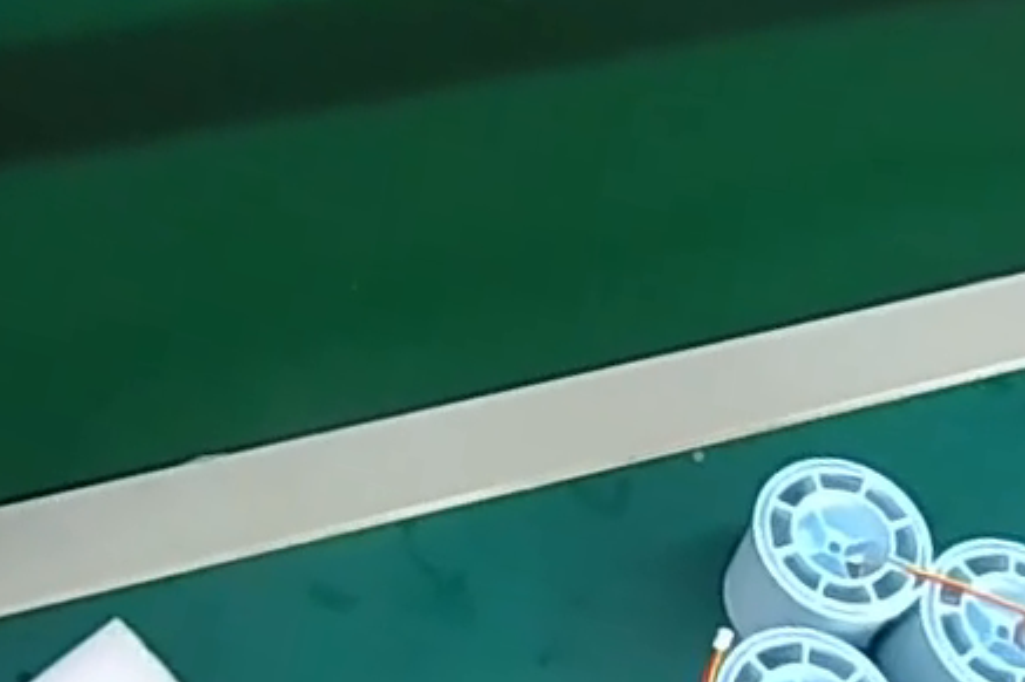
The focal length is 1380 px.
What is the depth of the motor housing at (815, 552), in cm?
46.0
